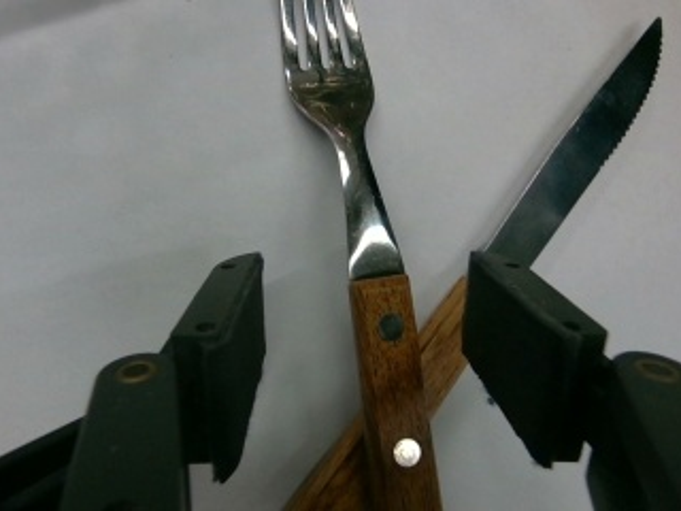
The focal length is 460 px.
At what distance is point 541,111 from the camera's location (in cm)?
14.4

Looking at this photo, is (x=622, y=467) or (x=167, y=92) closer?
(x=622, y=467)

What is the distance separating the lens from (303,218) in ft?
0.408

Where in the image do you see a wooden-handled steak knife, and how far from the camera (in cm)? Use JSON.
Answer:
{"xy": [582, 150], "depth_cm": 14.0}

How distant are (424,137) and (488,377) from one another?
0.243 ft

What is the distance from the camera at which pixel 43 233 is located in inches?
4.41

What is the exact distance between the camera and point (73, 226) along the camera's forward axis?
4.47 inches

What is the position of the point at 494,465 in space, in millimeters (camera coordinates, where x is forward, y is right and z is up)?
(122, 40, -55)

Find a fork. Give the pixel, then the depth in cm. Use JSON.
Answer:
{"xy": [345, 96], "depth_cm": 13.0}

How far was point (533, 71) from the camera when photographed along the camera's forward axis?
0.478ft

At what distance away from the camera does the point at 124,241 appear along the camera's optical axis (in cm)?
11.5

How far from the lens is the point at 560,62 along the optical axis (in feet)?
0.486

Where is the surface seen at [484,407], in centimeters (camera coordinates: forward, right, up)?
(12.4, 3.8, -4.1)

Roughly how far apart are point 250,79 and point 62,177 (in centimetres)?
5.6

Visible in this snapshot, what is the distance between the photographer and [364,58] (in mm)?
134

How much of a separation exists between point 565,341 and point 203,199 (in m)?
0.091

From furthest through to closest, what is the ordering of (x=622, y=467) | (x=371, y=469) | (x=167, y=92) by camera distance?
1. (x=167, y=92)
2. (x=371, y=469)
3. (x=622, y=467)

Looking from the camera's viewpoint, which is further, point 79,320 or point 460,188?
point 460,188

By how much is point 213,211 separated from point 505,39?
10.5 cm
